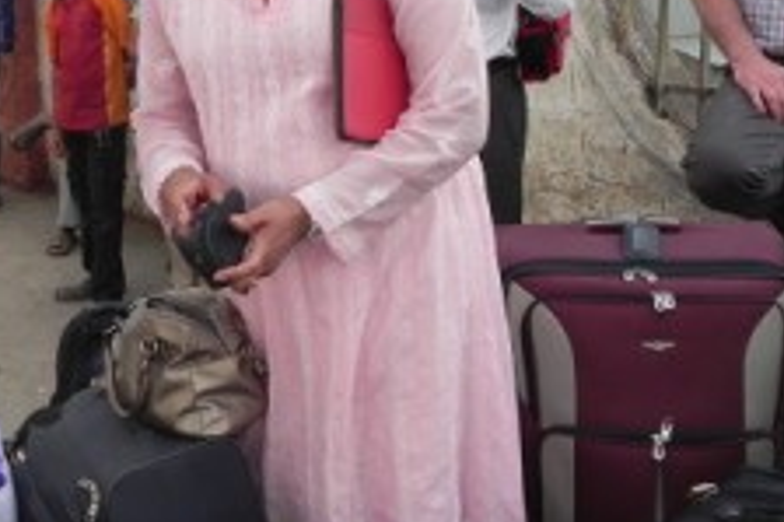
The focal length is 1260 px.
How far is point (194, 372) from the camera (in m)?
2.223
